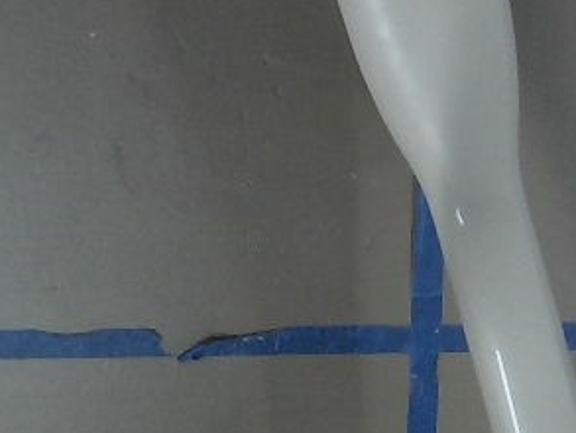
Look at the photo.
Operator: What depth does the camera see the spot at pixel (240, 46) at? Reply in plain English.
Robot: The range from the camera to the spot at pixel (240, 46) is 26.4 centimetres.
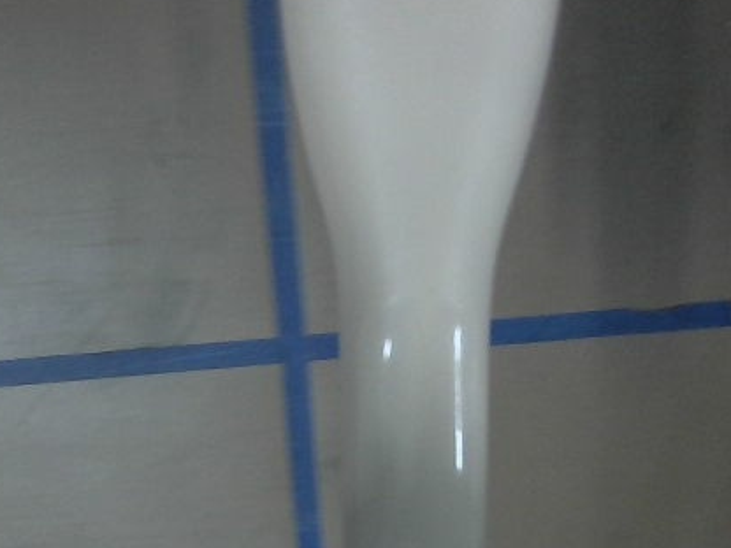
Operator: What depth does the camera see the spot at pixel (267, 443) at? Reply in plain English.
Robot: The range from the camera to the spot at pixel (267, 443) is 29.1 centimetres.
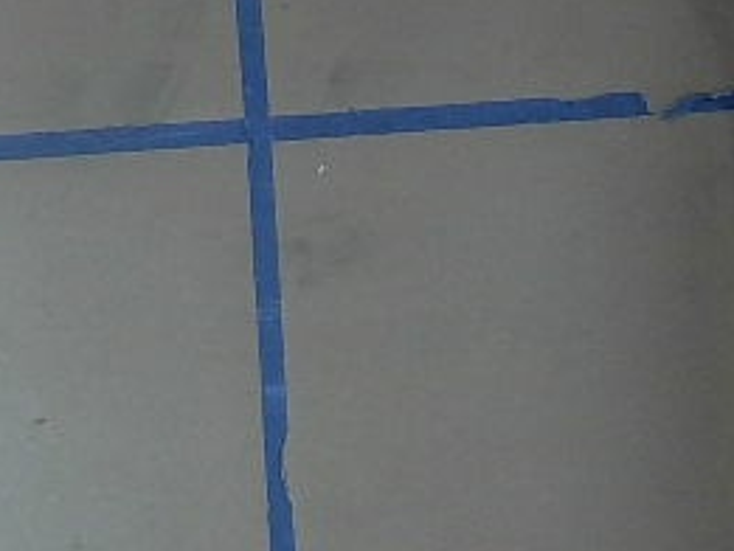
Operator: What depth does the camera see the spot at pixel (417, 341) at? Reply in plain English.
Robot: The range from the camera to the spot at pixel (417, 341) is 52.8 centimetres.
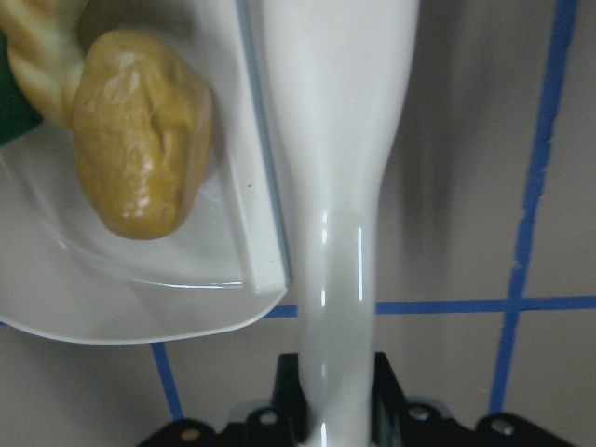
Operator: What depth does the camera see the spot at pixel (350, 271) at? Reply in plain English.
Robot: The range from the camera to the spot at pixel (350, 271) is 12.2 centimetres.
